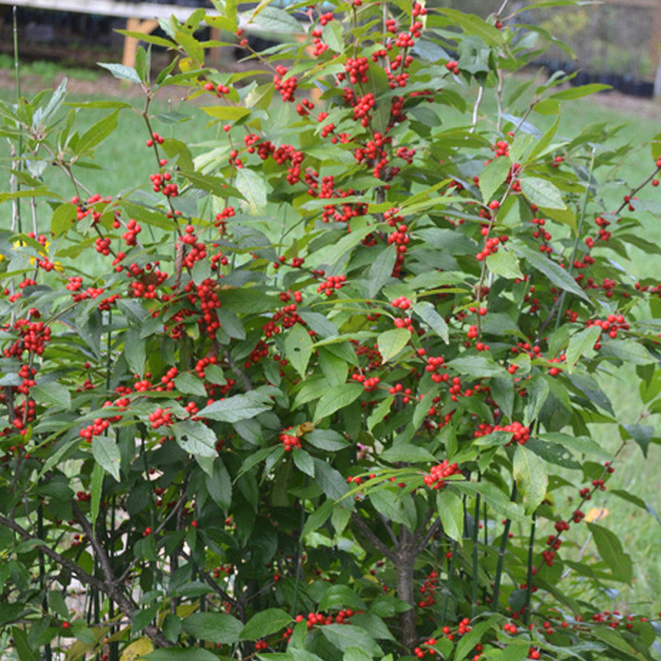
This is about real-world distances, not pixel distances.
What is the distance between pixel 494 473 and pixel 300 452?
45 cm

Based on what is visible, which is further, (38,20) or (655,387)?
(38,20)

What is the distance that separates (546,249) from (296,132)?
15.7 inches

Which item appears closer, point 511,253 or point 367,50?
point 511,253

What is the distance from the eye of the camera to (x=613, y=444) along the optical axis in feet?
10.7

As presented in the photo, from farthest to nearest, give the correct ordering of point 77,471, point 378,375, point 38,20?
point 38,20
point 77,471
point 378,375

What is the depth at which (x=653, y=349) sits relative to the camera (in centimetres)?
129

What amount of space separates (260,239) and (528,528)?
5.23ft

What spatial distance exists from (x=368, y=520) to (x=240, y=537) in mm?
226

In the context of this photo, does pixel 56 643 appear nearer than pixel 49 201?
No

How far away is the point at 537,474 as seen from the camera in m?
1.01

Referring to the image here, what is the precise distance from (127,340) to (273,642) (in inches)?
20.4

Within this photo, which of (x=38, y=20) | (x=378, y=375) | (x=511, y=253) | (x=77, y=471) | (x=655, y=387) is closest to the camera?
(x=511, y=253)

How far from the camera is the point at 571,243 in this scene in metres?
1.32

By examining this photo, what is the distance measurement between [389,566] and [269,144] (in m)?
0.71

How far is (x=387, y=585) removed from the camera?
4.75ft

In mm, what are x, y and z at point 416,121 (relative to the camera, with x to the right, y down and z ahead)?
(126, -305, 1353)

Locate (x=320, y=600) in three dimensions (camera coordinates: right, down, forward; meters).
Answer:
(-0.01, 0.36, 1.25)

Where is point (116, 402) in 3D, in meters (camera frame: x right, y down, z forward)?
(-0.24, 0.08, 1.05)

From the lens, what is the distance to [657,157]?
137 cm

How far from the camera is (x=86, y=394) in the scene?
1.18 metres

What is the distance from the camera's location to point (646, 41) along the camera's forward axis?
17.3m

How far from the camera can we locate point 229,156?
1234 millimetres
